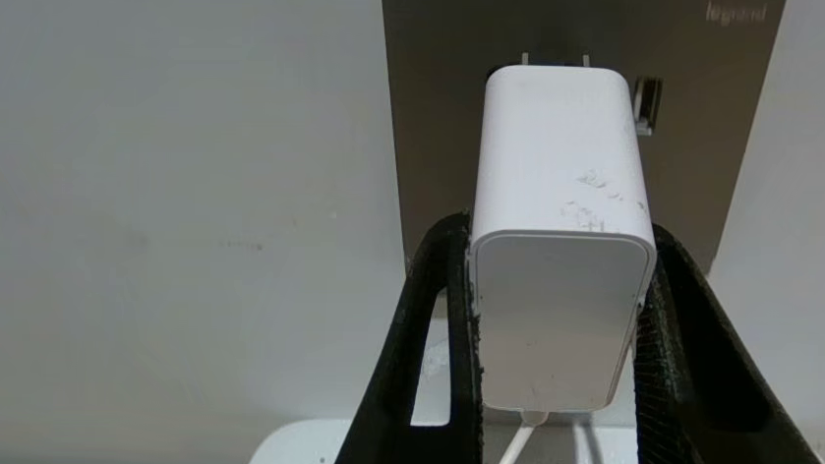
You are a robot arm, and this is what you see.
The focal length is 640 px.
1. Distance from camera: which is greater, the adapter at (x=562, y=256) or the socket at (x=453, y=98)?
socket
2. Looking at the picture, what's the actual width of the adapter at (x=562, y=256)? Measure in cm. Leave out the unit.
2.9
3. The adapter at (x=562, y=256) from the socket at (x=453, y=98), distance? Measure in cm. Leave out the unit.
6.0
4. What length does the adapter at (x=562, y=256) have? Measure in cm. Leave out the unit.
7.0
